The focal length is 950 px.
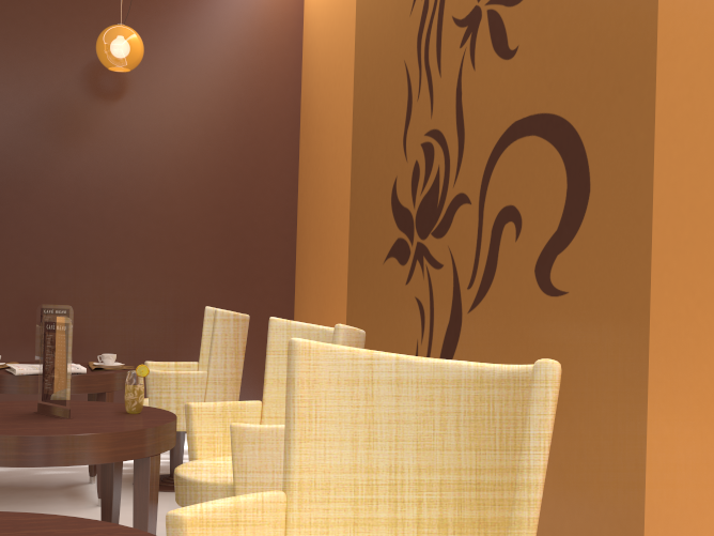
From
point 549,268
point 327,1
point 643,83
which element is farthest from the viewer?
point 327,1

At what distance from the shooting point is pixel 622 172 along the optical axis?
2.59 metres

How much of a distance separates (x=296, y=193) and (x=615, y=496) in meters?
4.64

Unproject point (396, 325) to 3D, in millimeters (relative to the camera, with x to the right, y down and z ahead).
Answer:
(185, 275, 4508)

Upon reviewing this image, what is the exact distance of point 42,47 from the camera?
6.40m

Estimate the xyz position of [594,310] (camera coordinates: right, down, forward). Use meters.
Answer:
(0.68, 0.12, 2.70)

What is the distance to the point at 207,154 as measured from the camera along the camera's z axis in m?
6.74

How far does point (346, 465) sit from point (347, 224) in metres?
3.41

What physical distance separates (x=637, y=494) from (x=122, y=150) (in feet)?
16.2

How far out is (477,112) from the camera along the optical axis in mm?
3617

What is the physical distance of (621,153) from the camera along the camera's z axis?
8.52ft

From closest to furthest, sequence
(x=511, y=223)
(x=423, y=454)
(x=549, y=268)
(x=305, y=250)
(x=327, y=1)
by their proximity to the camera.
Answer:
(x=423, y=454)
(x=549, y=268)
(x=511, y=223)
(x=327, y=1)
(x=305, y=250)

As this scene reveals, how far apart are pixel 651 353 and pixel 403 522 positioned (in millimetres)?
807

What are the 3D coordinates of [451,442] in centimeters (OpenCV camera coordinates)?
(20, 37, 204)

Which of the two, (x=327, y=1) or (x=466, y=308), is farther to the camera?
(x=327, y=1)

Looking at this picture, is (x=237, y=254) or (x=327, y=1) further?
(x=237, y=254)

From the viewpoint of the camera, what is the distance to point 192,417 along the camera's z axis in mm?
3664

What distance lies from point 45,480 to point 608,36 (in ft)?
13.5

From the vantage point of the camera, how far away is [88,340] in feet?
21.2

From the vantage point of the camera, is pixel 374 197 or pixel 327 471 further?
pixel 374 197

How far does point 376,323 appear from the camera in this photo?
4823 millimetres

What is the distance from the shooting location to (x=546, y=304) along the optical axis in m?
3.00

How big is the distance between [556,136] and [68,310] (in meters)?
3.06
